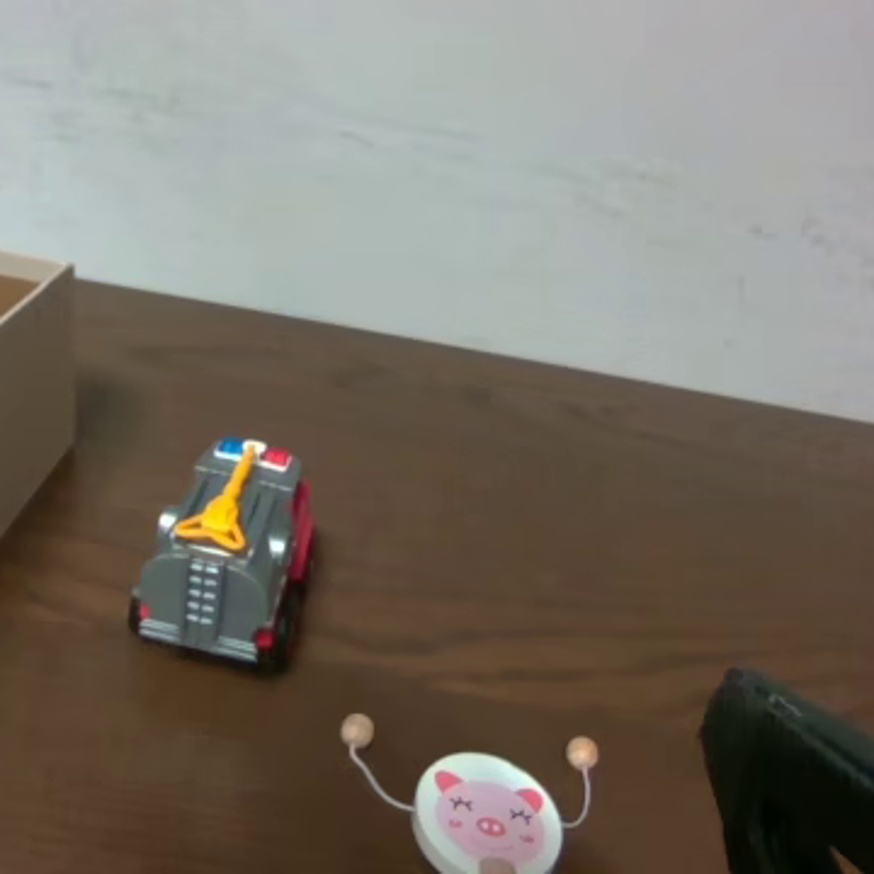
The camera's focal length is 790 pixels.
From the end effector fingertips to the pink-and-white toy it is 19.8cm.
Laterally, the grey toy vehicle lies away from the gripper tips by 3.6cm left.
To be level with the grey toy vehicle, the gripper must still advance 15.3cm.
